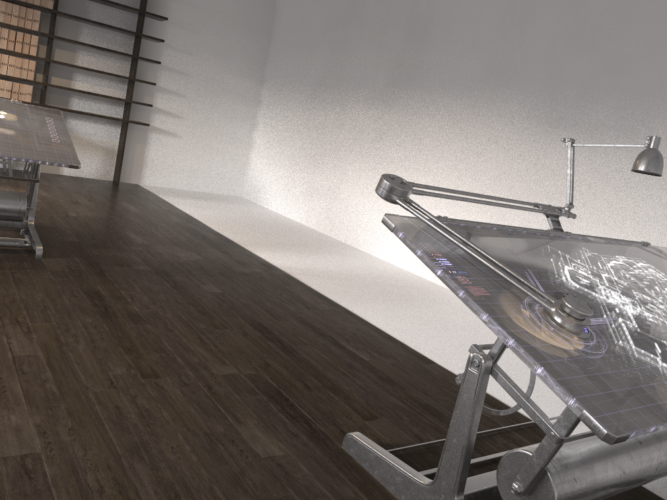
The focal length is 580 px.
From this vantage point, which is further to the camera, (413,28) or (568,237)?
(413,28)

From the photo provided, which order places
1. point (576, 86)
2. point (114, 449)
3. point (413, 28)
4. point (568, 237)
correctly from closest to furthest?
point (114, 449) < point (568, 237) < point (576, 86) < point (413, 28)

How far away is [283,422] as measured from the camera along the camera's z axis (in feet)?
7.59

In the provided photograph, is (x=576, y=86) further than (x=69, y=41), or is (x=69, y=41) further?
(x=69, y=41)

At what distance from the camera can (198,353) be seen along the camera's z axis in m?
2.78

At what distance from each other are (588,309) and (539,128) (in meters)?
3.33

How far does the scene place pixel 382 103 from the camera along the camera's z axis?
20.3 feet

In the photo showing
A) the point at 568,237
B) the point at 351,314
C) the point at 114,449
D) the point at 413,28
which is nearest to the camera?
the point at 114,449

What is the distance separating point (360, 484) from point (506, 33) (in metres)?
4.18

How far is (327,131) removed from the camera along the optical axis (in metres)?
7.00

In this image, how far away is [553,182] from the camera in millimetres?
4516

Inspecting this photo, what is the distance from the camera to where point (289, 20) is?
7.85 meters

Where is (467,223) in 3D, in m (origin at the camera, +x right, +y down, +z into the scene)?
(0.49, -0.10, 2.12)

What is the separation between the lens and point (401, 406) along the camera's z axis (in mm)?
2685

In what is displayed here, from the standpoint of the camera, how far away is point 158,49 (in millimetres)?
7444

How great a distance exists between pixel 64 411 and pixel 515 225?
3.71 metres

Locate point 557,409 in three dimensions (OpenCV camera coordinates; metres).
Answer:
(1.15, 0.82, 3.04)

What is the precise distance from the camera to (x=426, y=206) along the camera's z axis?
221 inches

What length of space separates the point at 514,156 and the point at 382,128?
176 centimetres

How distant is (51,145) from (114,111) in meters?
3.86

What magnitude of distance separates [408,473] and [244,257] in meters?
3.18

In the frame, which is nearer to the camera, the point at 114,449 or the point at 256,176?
the point at 114,449

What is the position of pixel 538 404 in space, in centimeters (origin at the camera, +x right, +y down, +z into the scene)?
(106, 79, 306)
